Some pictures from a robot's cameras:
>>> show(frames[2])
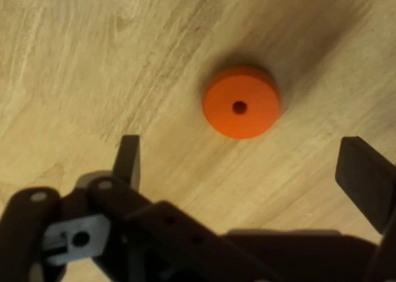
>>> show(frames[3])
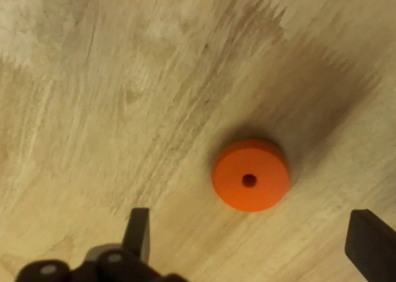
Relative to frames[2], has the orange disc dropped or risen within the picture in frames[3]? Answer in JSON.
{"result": "dropped"}
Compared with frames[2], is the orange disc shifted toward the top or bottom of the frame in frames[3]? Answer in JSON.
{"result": "bottom"}
